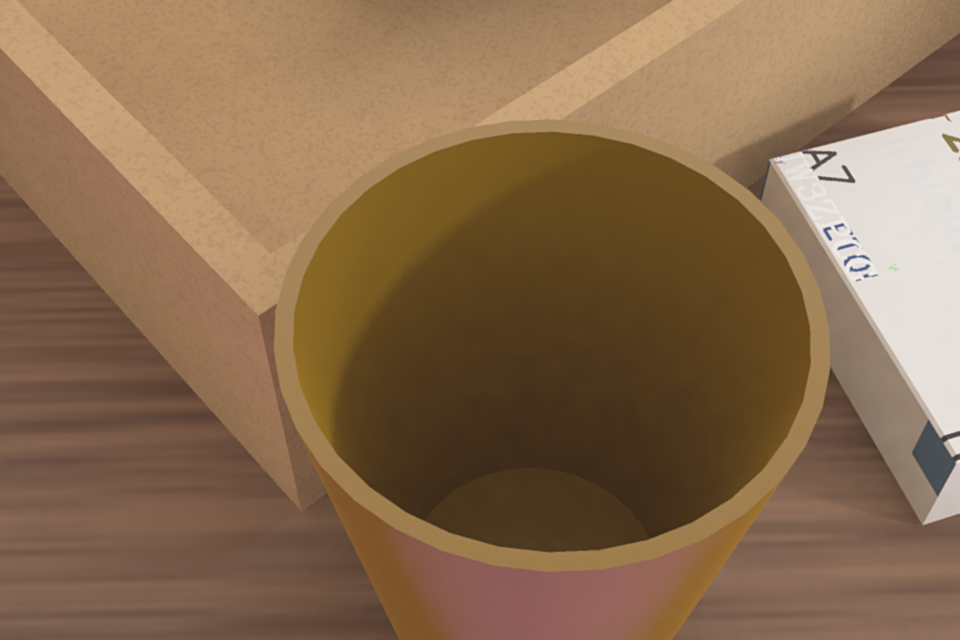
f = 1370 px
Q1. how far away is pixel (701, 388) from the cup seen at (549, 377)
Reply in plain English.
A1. Roughly 38 mm in a straight line.

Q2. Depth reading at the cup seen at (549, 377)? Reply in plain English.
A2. Depth: 291 mm.

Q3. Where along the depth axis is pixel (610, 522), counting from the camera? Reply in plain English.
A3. I'd estimate 305 mm.

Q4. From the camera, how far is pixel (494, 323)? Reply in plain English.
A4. Depth: 278 mm.

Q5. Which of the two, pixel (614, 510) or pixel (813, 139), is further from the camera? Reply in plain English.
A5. The more distant is pixel (813, 139).

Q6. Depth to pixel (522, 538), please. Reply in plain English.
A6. I'd estimate 303 mm.

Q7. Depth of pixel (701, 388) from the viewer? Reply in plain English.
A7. About 265 mm from the camera.

